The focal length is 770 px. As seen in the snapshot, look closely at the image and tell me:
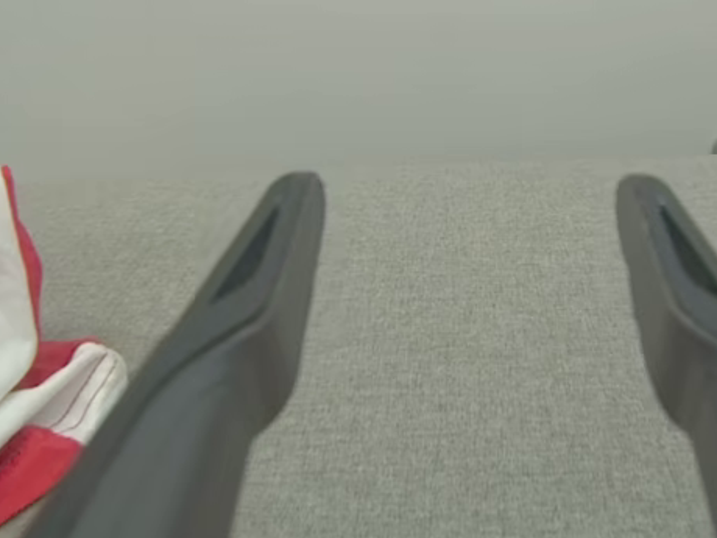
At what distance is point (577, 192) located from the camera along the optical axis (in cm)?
37.0

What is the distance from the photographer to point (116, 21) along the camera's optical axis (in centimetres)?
71.0

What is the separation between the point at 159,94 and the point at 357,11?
0.695 feet

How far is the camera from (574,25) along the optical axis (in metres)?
0.631

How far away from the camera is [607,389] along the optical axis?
25.7 centimetres

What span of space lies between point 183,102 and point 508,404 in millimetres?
573

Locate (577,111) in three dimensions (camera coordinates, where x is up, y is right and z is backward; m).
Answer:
(0.144, 0.203, -0.680)

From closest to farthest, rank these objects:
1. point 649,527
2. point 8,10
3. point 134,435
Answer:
point 134,435, point 649,527, point 8,10

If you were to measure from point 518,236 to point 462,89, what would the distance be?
14.82 inches

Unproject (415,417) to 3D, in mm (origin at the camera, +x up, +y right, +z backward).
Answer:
(-48, 20, -262)

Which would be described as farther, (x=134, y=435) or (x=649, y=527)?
(x=649, y=527)

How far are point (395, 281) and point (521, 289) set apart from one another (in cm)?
5.3

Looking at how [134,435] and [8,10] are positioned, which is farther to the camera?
[8,10]

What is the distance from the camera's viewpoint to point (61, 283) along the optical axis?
0.366m

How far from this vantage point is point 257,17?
2.246 feet

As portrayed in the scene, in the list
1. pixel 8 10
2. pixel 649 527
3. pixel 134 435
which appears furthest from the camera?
pixel 8 10

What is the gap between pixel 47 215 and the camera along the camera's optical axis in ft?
1.422

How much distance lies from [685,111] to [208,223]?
1.551ft

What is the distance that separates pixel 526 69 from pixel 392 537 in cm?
52.4

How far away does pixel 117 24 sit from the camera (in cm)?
71.2

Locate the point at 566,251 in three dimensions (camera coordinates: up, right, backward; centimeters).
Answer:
(0.6, 9.1, -32.7)

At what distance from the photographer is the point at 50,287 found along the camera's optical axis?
0.365 m

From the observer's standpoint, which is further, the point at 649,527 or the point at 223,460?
the point at 649,527
